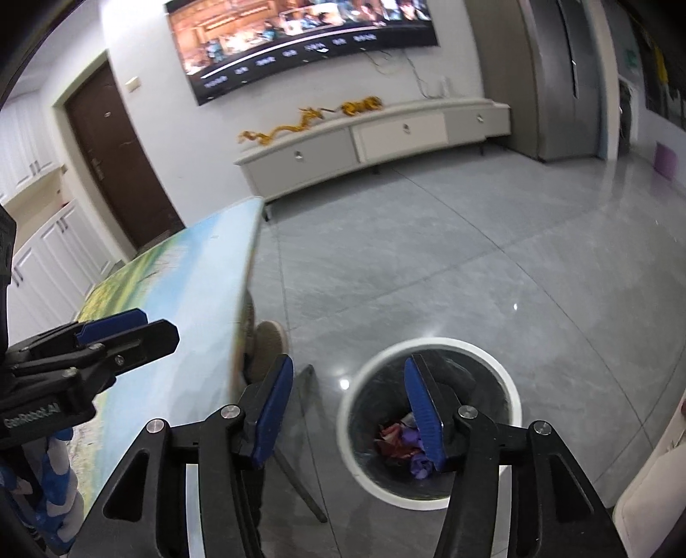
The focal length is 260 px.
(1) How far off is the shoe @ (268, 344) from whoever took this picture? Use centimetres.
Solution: Estimated at 63.7 centimetres.
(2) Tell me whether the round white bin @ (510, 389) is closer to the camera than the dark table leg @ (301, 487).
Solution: yes
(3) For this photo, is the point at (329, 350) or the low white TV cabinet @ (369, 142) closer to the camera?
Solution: The point at (329, 350) is the nearer one.
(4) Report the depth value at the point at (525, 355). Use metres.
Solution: Approximately 0.555 metres.
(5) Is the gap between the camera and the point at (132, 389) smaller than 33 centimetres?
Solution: yes
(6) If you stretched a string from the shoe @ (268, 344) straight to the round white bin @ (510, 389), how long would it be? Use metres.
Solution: approx 0.544 metres
